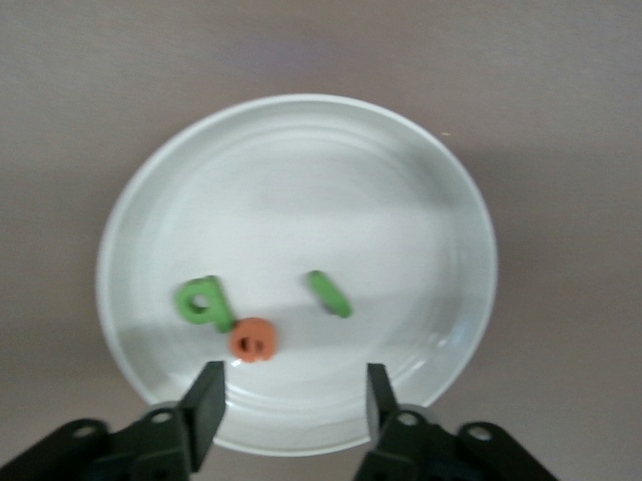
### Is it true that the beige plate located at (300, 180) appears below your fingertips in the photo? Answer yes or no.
No.

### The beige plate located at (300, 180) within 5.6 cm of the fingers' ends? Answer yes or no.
No.

